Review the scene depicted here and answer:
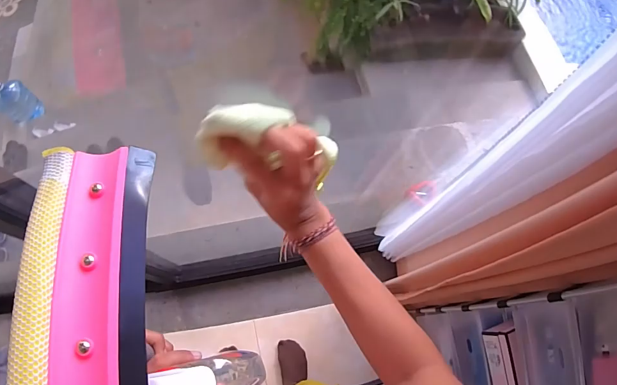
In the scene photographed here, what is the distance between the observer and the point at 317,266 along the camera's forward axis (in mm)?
415

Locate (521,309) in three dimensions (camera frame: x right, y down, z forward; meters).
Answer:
(0.418, 0.221, 0.663)

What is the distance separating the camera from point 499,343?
2.438ft

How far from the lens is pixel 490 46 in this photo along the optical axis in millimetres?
2023

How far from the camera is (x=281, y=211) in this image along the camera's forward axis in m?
0.39

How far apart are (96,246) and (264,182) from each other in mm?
167

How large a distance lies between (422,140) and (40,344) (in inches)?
68.69

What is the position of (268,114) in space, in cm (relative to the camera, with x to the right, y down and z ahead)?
(-3.4, -6.7, 33.3)

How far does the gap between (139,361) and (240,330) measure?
3.840 ft

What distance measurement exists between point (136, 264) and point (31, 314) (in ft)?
0.25

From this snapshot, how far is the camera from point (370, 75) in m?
2.13

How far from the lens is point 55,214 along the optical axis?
0.22 m

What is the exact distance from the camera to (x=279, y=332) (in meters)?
1.31

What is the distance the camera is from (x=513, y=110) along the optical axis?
2.14 meters

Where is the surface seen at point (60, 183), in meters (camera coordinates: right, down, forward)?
(-0.174, -0.008, 0.239)

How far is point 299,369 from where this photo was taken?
1.22m

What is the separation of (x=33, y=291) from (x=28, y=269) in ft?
0.05
